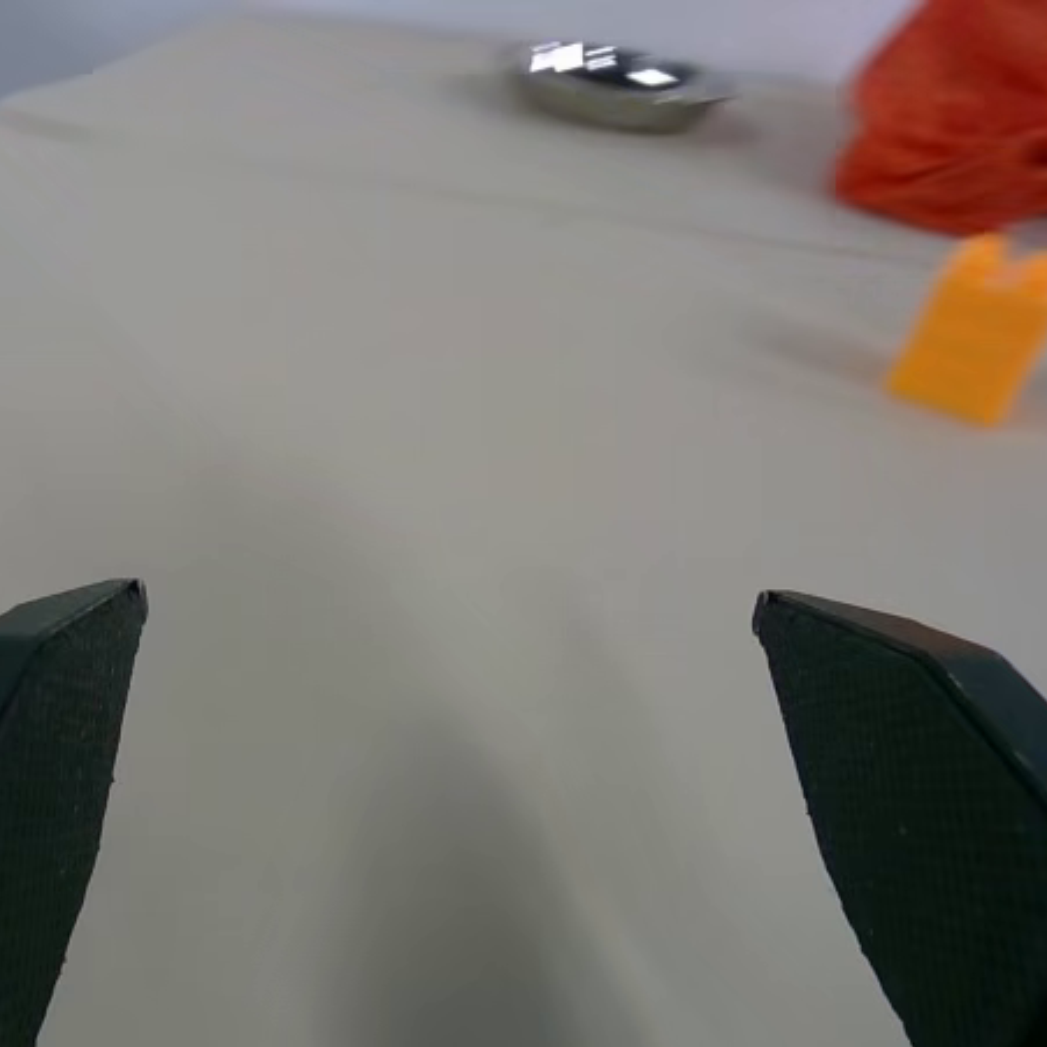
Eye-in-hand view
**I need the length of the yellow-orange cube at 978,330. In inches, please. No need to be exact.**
approximately 2 inches

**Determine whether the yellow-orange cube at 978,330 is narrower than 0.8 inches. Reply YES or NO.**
NO

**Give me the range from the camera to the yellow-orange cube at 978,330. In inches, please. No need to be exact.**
approximately 10 inches

